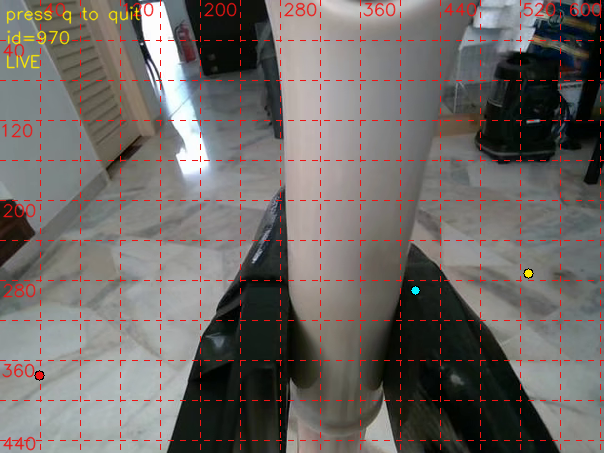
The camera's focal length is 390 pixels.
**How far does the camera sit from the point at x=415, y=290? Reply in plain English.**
It's about 6.9 centimetres away.

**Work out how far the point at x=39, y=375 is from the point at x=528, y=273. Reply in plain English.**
Around 140.0 centimetres, point to point.

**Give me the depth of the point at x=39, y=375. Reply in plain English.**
I'd say 102.7 centimetres.

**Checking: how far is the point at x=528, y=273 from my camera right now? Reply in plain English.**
110.4 centimetres or so.

